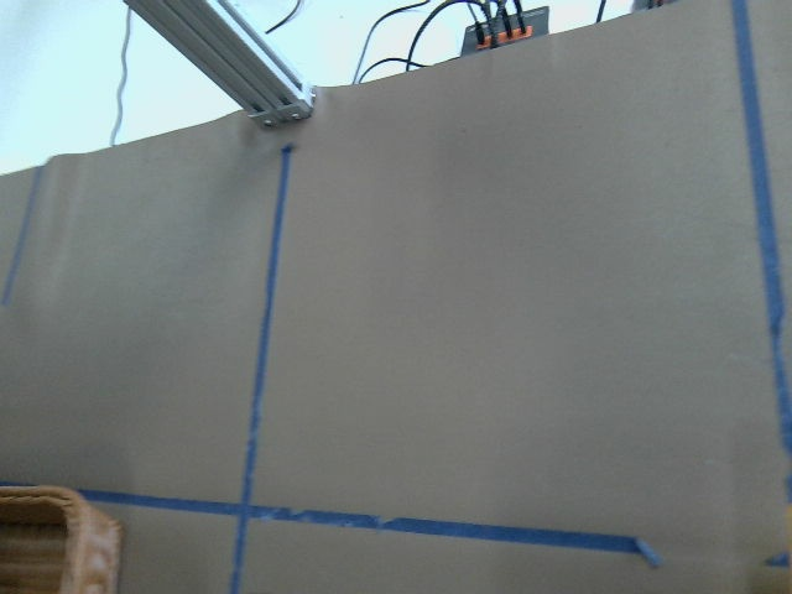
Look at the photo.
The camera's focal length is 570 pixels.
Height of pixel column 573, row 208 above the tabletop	0.000 metres
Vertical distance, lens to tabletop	0.420 metres
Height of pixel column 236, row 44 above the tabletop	0.107 metres
